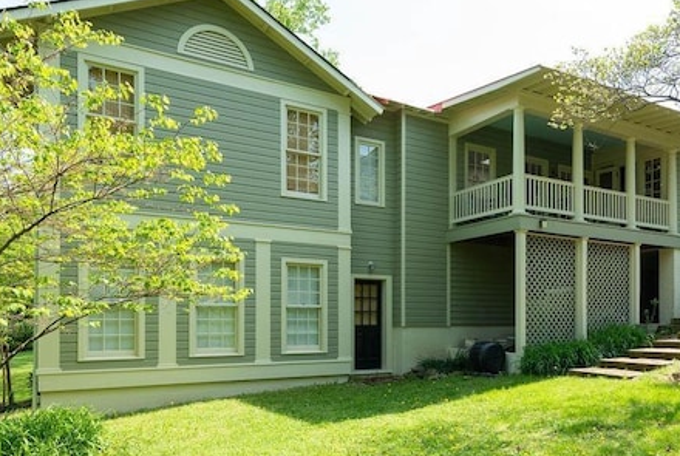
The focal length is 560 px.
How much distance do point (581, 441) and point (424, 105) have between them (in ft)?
32.5

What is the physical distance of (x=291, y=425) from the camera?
7457 mm

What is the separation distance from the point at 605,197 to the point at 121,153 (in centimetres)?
1096

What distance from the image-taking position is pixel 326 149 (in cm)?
1189

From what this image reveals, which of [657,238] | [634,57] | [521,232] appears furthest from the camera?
[657,238]

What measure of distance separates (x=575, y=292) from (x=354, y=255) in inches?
197

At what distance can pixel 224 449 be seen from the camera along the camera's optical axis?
21.3ft

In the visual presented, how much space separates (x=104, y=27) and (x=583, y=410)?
380 inches

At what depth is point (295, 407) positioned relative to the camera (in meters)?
8.85

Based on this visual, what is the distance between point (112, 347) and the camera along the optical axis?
9.76m

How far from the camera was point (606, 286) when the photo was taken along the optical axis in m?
12.6

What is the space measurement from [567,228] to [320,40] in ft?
50.3

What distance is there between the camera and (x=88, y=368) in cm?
946

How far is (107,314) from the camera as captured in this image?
32.1ft

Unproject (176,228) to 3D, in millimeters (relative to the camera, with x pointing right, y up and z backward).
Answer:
(-1747, -12, -6318)

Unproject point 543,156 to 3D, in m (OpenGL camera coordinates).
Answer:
(5.62, 1.97, -15.12)

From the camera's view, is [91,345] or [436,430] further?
[91,345]

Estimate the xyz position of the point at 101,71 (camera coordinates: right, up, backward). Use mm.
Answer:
(-3987, 2612, -10167)

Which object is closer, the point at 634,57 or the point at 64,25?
the point at 64,25

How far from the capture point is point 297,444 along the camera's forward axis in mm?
6384

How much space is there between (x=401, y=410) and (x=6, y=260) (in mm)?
5276

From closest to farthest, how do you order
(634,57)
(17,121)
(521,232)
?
(17,121), (634,57), (521,232)

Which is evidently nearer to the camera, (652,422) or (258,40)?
(652,422)
